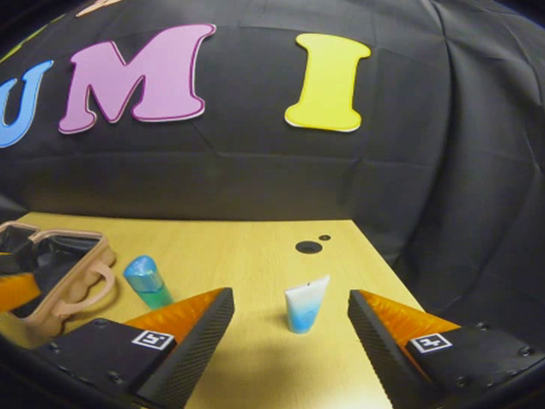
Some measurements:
The spot at pixel <374, 143> or the tabletop at <258, 381>: which one is nearer the camera?
tabletop at <258, 381>

The spot at pixel <163, 227> or the bottle at <148, 282>: which one is nearer the camera?
bottle at <148, 282>

The spot at pixel <452, 289> or the spot at pixel <430, 115>: which one is nearer the camera?
spot at pixel <430, 115>

In this photo, does the spot at pixel <414, 116> lie less than 30 cm from the point the shot was taken from?
no

What's the z-distance of the spot at pixel <394, 106> from the camera? I need it in cm. Leave out the unit.
40.4

how far is it the tabletop at <258, 381> to the bottle at <148, 282>
I need it in cm. Leave out the unit.
16.1

From this vantage point, how far off is the spot at pixel <368, 138>? I need it in cm. Leave out the unit.
45.0

